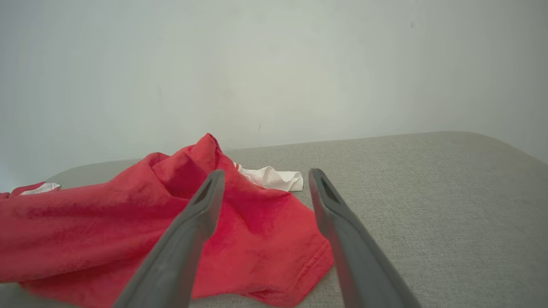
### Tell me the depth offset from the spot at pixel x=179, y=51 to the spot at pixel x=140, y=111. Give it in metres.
about 0.090 m

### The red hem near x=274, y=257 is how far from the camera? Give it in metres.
about 0.196 m

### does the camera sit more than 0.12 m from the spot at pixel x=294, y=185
yes

